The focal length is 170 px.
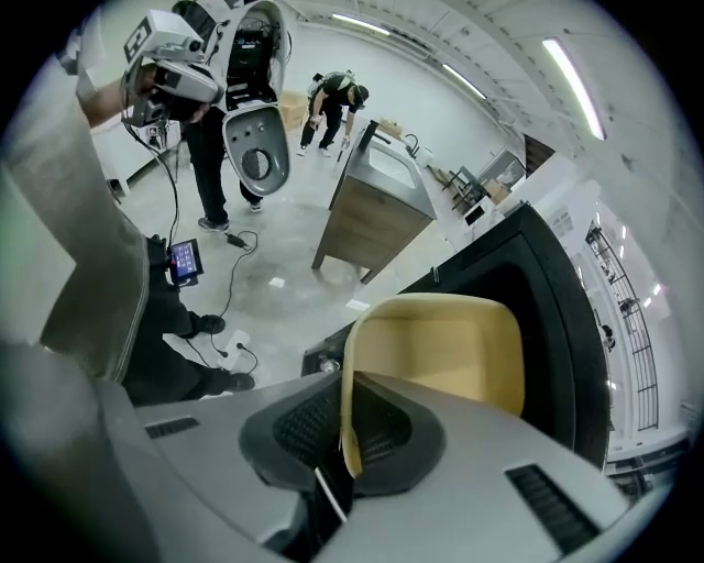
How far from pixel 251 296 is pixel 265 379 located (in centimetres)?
53.0

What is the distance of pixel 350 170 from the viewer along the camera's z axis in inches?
25.03

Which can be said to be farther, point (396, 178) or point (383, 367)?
point (396, 178)

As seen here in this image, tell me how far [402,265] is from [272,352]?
143.1 cm

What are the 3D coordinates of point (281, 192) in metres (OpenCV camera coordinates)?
(-0.703, -0.990, 1.524)

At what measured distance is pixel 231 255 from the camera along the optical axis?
105.8 cm

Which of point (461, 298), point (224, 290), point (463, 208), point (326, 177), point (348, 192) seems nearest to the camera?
point (461, 298)

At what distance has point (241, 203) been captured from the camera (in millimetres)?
1290

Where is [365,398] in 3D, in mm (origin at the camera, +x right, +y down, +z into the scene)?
(10, 63, 85)

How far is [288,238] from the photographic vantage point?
1319mm

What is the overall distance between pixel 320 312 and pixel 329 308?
0.076 metres

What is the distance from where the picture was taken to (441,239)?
2368 millimetres

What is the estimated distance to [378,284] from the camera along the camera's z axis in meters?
1.467

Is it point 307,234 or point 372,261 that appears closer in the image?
point 372,261

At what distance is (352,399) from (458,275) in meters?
0.139

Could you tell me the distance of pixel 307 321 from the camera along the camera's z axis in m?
1.086

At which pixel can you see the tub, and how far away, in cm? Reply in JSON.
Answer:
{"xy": [440, 352], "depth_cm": 13.3}

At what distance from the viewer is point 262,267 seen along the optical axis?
1.121 metres
